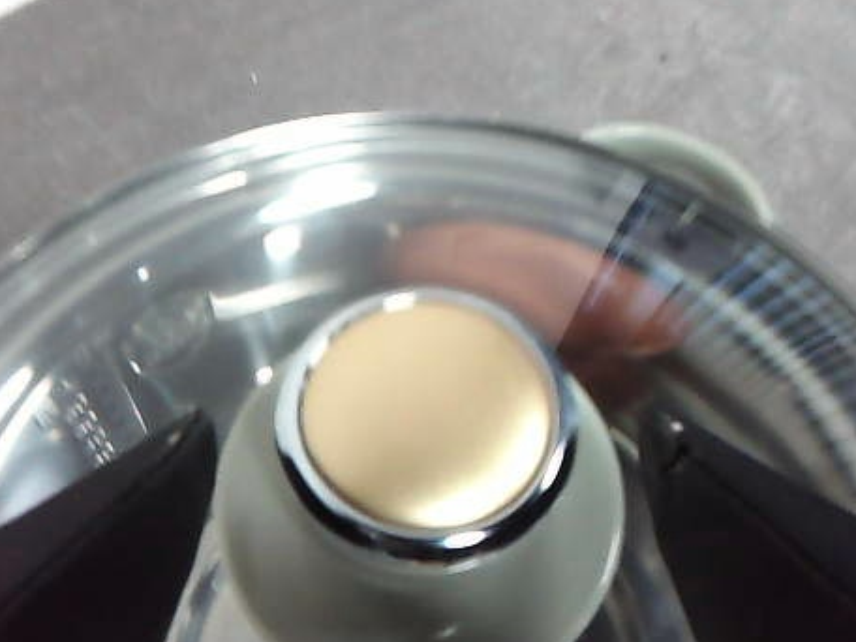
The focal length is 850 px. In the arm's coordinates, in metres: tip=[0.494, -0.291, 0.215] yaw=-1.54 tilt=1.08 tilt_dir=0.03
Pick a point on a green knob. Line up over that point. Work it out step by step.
Green knob: pixel (423, 496)
Where the gripper would land: (426, 434)
Error right in the image ≈ 0.000 m
Error up in the image ≈ -0.010 m
Image right, in the arm's axes = (cos(yaw), sin(yaw)) = (cos(-1.54), sin(-1.54)) = (0.031, -1.000)
Image up, in the arm's axes = (-sin(yaw), cos(yaw)) = (1.000, 0.031)
Move = error right × image right + error up × image up = 0.000 × (0.031, -1.000) + (-0.010) × (1.000, 0.031) = (-0.010, 0.000) m
New position = tip + move = (0.494, -0.291) + (-0.010, 0.000) = (0.484, -0.291) m
Length of the move = √((-0.010)² + 0.000²) = 0.010 m
Lined up before the move (within 0.02 m)? 0.010 < 0.02, so yes
